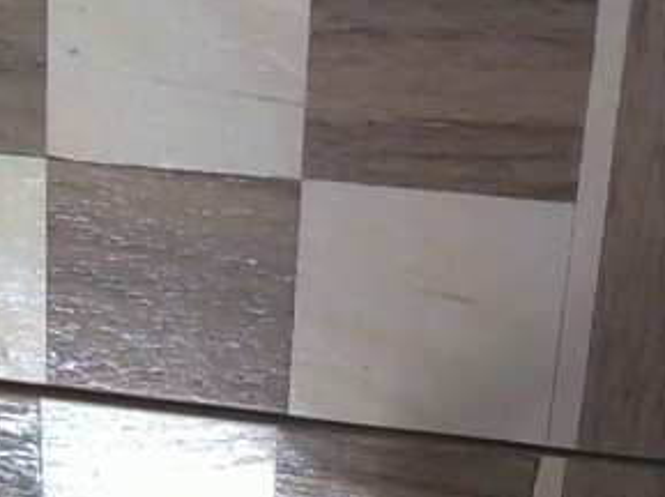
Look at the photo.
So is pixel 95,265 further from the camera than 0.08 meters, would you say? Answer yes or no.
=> Yes.
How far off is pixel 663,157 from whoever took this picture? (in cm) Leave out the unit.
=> 9.5
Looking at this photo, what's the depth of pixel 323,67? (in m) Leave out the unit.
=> 0.100
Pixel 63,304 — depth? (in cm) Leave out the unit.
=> 11.1
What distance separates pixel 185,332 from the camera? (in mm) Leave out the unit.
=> 109
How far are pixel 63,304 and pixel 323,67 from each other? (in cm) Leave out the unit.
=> 4.3
